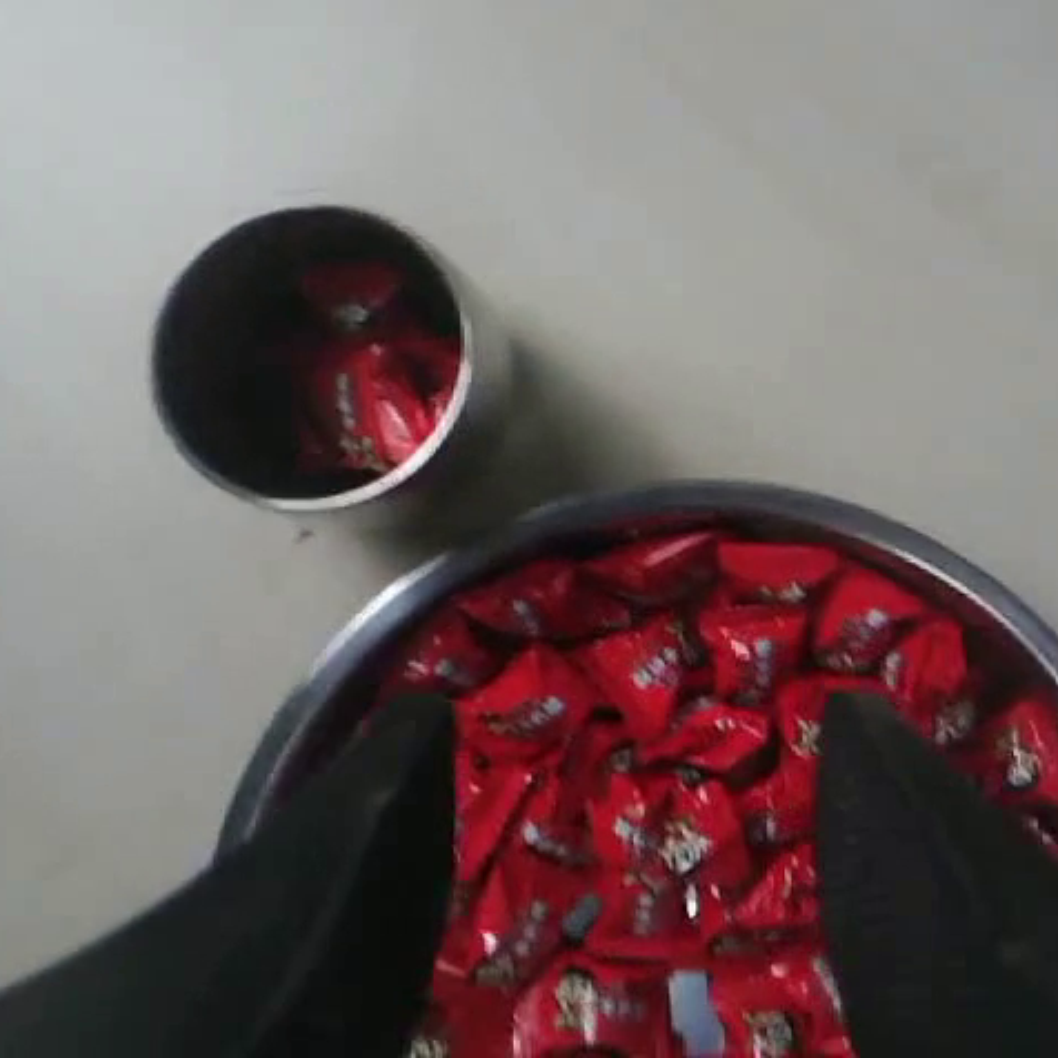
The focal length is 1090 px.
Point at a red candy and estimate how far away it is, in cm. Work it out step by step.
Location: (783, 574)
Edge pixels: (723, 573), (832, 573)
Size in the image = 832 - 723 = 109 px
Physical size ~ 2.7 cm
Depth = focal length * physical size / size in the image = 1090 * 2.7 / 109 = 27.0 cm
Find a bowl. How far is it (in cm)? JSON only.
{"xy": [323, 712], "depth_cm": 26.4}
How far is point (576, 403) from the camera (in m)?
0.302
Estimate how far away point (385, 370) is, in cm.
26.3
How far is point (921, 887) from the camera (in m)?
0.085
